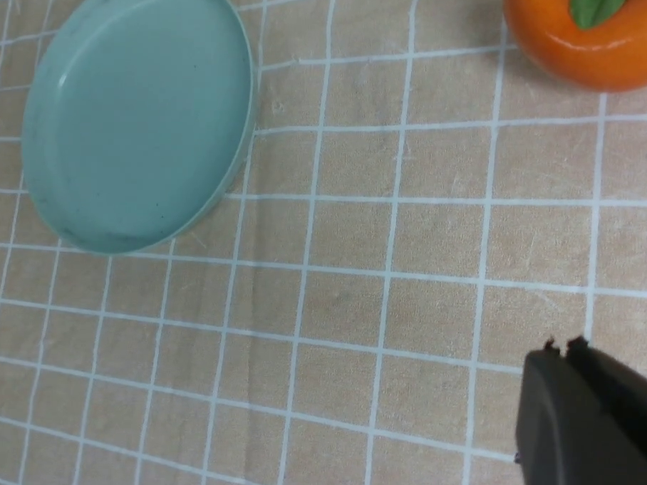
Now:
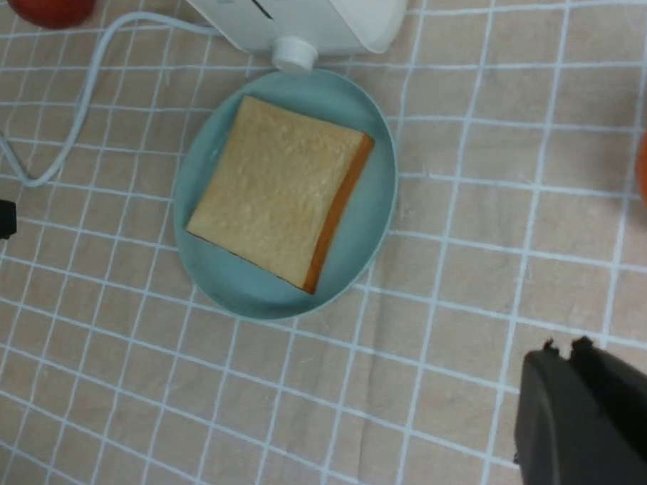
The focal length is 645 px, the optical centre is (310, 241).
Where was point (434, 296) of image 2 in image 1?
[313, 192]
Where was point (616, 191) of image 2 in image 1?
[491, 45]
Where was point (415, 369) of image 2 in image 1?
[299, 274]
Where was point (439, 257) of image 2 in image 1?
[314, 149]
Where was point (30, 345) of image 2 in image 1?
out of view
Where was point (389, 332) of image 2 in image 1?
[269, 240]
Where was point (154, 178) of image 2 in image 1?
[10, 118]
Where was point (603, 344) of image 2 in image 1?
[490, 210]
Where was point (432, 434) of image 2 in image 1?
[322, 341]
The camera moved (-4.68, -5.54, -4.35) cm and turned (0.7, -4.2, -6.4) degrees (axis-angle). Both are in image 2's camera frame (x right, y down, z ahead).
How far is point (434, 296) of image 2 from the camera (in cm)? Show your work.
Same point in image 1: (313, 192)
Lens distortion: small
With the camera's turn undone = (313, 192) rotated by (-0.7, 4.2, 6.4) degrees = (365, 203)
Shift in y = 203 − 296 = -93 px
Pixels from centre = 203 − 241 = -38 px
Depth = (focal length × move down − pixels from centre × move ahead) / shift = (645 × (-5.54) − (-38) × (-4.35)) / (-93) = (-3573.3 − 165.3) / (-93) = -3738.6 / (-93) = 40.2 cm
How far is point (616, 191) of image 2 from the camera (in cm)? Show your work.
Same point in image 1: (491, 45)
Lens distortion: small
With the camera's turn undone = (491, 45) rotated by (-0.7, 4.2, 6.4) degrees = (563, 73)
Shift in y = 73 − 191 = -118 px
Pixels from centre = 73 − 241 = -168 px
Depth = (focal length × move down − pixels from centre × move ahead) / shift = (645 × (-5.54) − (-168) × (-4.35)) / (-118) = (-3573.3 − 730.8) / (-118) = -4304.1 / (-118) = 36.5 cm
